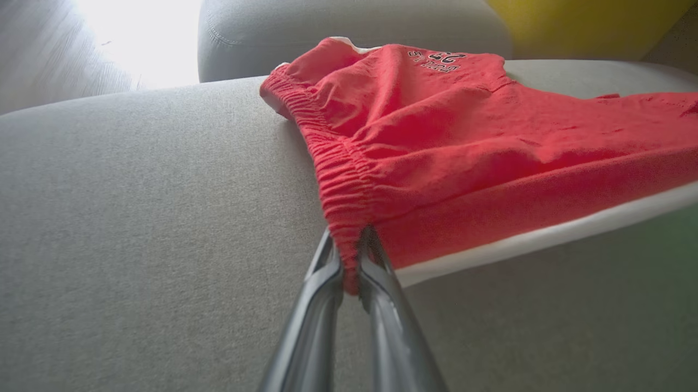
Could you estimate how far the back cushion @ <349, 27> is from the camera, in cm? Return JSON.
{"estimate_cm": 41.4}
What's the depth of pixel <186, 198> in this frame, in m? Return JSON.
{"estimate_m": 0.183}
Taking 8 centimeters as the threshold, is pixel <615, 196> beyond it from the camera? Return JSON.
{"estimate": true}
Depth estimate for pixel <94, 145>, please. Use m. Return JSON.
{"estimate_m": 0.214}
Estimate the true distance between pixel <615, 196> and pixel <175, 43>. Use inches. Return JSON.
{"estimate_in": 48.9}
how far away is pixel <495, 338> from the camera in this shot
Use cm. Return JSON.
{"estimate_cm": 14.0}
